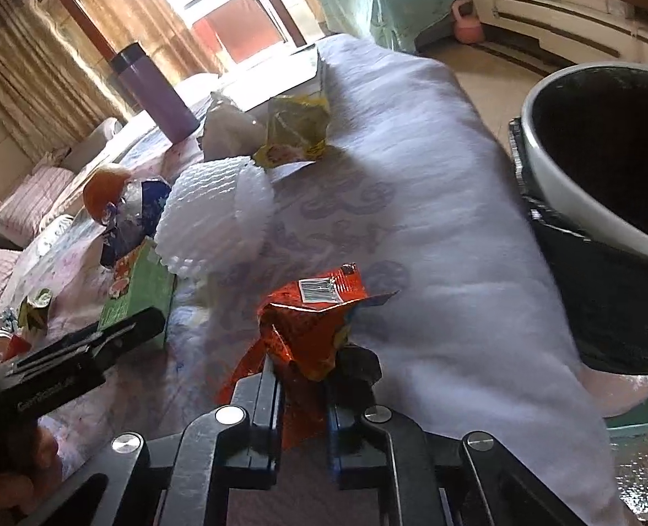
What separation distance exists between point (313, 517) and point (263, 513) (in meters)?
0.022

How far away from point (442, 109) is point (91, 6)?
12.706 feet

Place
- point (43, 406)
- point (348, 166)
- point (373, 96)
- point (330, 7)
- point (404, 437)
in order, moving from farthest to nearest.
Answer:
point (330, 7) > point (373, 96) > point (348, 166) > point (43, 406) > point (404, 437)

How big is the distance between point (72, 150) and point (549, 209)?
2903 millimetres

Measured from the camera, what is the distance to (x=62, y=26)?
150.6 centimetres

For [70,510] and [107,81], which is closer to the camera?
[70,510]

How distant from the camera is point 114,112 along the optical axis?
201.5cm

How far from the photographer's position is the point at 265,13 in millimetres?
2751

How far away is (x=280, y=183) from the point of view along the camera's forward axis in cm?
25.3

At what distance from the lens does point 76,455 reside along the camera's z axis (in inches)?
6.46

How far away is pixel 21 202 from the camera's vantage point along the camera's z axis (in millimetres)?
1506

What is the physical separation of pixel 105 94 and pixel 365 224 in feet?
8.676

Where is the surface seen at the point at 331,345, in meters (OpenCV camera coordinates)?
(0.002, 0.023, 0.093)

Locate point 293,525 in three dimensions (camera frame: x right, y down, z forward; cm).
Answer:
(-0.9, 10.1, 10.2)

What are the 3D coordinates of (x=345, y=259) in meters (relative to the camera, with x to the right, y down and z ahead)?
(0.011, -0.002, 0.175)

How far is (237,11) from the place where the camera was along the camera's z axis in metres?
2.698

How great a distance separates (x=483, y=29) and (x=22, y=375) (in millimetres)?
1956

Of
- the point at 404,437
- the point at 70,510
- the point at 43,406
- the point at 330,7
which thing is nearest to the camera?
the point at 70,510

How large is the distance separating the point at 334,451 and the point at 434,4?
184.0cm

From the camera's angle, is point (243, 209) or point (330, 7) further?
point (330, 7)

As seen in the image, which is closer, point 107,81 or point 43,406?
point 43,406

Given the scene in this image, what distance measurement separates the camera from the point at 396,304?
146 millimetres

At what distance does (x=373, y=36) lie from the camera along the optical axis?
5.007 feet
